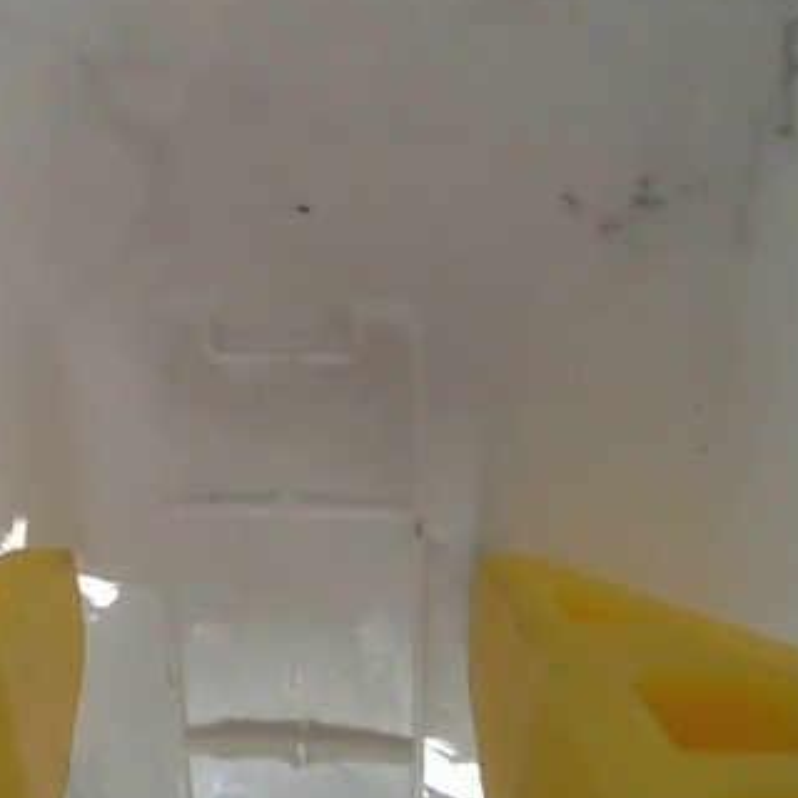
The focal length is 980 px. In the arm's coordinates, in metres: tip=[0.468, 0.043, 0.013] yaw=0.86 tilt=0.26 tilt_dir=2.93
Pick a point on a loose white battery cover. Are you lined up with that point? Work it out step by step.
Loose white battery cover: pixel (295, 604)
Where the gripper would land: (277, 599)
Offset right in the picture ≈ 0.002 m
Offset up in the picture ≈ -0.001 m
Picture right, in the arm's axes = (cos(yaw), sin(yaw)) = (cos(0.86), sin(0.86)) = (0.652, 0.758)
Picture up, in the arm's axes = (-sin(yaw), cos(yaw)) = (-0.758, 0.652)
Move = offset right × picture right + offset up × picture up = 0.002 × (0.652, 0.758) + (-0.001) × (-0.758, 0.652) = (0.002, 0.001) m
Target = tip + move = (0.468, 0.043) + (0.002, 0.001) = (0.470, 0.044) m
Distance to move = √(0.002² + 0.001²) = 0.002 m
Lined up (within 0.02 m)? 0.002 < 0.02, so yes
